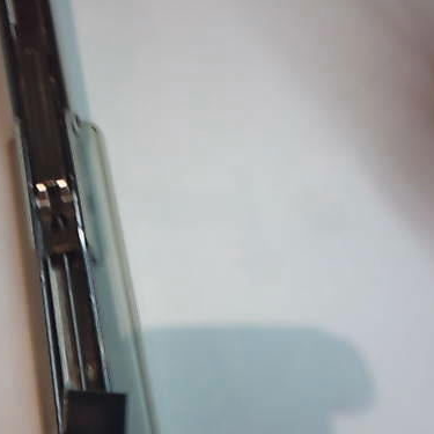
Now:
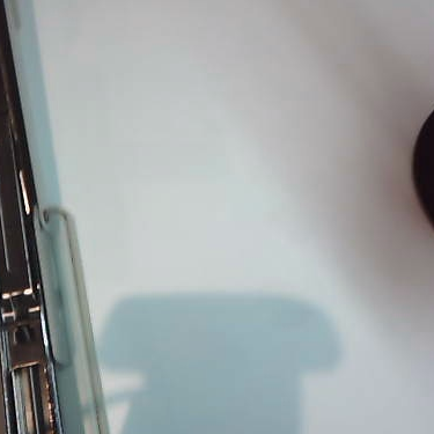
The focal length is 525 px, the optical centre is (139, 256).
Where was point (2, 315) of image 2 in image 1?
[38, 203]
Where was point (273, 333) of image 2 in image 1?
[303, 239]
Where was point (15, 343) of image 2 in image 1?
[50, 230]
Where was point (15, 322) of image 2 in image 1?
[50, 211]
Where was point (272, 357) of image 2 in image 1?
[302, 260]
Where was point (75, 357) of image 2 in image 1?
[108, 257]
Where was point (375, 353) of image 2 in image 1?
[406, 256]
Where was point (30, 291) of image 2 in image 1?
[64, 182]
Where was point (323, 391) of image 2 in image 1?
[354, 293]
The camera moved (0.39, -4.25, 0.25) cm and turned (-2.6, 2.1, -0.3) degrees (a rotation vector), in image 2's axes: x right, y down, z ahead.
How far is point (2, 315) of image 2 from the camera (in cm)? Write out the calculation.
Match in image 1: (38, 203)
Lens distortion: small
With the camera's turn undone = (38, 203) rotated by (2.6, -2.1, 0.3) degrees = (18, 178)
Disparity in y = 178 − 315 = -137 px
Pixels from centre = 178 − 256 = -78 px
Depth = (focal length × move down − pixels from centre × move ahead) / disparity = (525 × (-4.25) − (-78) × 0.25) / (-137) = (-2231.25 − (-19.5)) / (-137) = -2211.75 / (-137) = 16.1 cm
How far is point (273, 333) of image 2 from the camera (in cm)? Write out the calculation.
Match in image 1: (303, 239)
Lens distortion: small
With the camera's turn undone = (303, 239) rotated by (2.6, -2.1, 0.3) degrees = (283, 216)
Disparity in y = 216 − 333 = -117 px
Pixels from centre = 216 − 256 = -40 px
Depth = (focal length × move down − pixels from centre × move ahead) / disparity = (525 × (-4.25) − (-40) × 0.25) / (-117) = (-2231.25 − (-10)) / (-117) = -2221.25 / (-117) = 19.0 cm
